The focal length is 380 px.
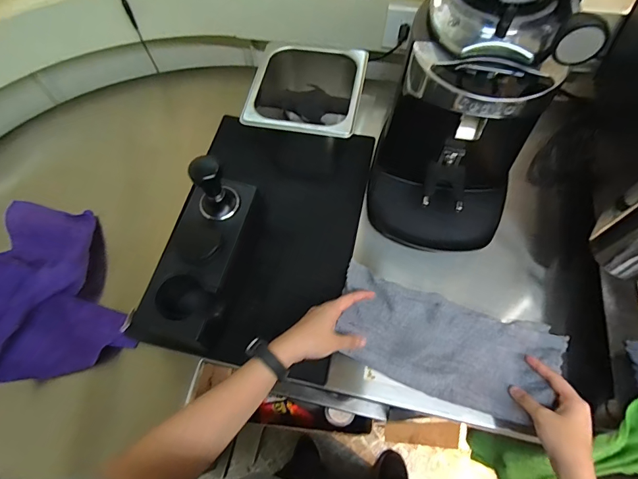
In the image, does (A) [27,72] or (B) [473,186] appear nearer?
(B) [473,186]

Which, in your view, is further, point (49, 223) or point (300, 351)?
point (49, 223)

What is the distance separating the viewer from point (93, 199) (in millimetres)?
935

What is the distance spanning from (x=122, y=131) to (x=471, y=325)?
87.3 centimetres

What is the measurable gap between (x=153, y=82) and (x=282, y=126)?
492 millimetres

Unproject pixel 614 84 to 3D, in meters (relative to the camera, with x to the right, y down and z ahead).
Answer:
(0.433, -0.226, 0.582)

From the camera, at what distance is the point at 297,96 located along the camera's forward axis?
56.4cm

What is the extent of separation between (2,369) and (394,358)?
530mm

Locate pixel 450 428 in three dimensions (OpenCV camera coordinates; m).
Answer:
(0.352, 0.510, 1.007)

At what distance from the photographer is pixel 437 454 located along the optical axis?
117.8cm

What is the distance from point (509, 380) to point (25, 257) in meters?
0.752

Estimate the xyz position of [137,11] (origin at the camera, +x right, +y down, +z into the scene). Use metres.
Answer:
(-0.339, -0.425, 0.706)

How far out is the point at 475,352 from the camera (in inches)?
20.17

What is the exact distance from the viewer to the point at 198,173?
0.470 meters

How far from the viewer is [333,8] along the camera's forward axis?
832 millimetres

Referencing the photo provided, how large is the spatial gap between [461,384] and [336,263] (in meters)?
0.248

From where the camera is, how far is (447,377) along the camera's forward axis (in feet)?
1.586

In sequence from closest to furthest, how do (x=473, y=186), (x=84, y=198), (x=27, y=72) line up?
(x=473, y=186) < (x=27, y=72) < (x=84, y=198)

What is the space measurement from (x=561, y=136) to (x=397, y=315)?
48.4 centimetres

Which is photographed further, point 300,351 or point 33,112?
point 33,112

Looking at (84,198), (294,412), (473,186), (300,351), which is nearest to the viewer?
(300,351)

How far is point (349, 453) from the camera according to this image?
46.88 inches

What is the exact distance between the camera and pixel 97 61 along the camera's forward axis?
29.60 inches
